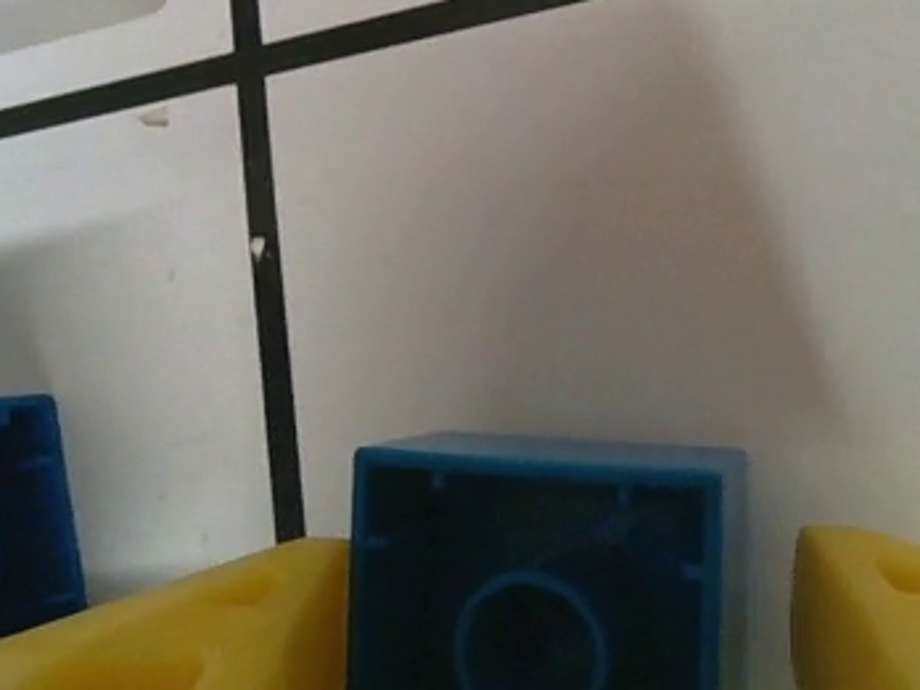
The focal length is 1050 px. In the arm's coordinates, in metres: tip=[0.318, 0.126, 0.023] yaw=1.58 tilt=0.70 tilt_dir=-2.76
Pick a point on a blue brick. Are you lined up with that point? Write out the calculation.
Blue brick: at (537, 564)
Going straight down, the gripper lands at: (572, 589)
Offset right in the image ≈ -0.001 m
Offset up in the image ≈ 0.002 m
Image right, in the arm's axes = (cos(yaw), sin(yaw)) = (cos(1.58), sin(1.58)) = (-0.009, 1.000)
Image up, in the arm's axes = (-sin(yaw), cos(yaw)) = (-1.000, -0.009)
Move = offset right × image right + offset up × image up = -0.001 × (-0.009, 1.000) + 0.002 × (-1.000, -0.009) = (-0.002, -0.001) m
New position = tip + move = (0.318, 0.126) + (-0.002, -0.001) = (0.316, 0.125) m
Length of the move = √((-0.002)² + (-0.001)²) = 0.002 m
Lined up (within 0.02 m)? 0.002 < 0.02, so yes
